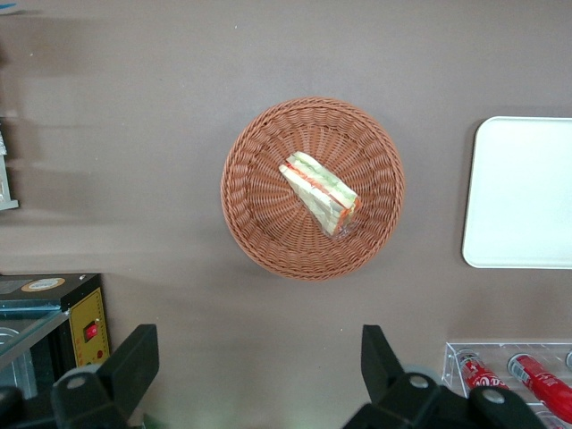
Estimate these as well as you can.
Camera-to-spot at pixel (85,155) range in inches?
23.5 inches
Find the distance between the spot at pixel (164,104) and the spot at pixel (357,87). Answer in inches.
12.8 inches
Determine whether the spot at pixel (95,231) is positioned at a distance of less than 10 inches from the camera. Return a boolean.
false
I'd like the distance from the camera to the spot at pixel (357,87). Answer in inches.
22.8 inches
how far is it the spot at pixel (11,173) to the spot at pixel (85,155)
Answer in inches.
5.4 inches
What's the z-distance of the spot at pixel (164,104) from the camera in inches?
22.9 inches
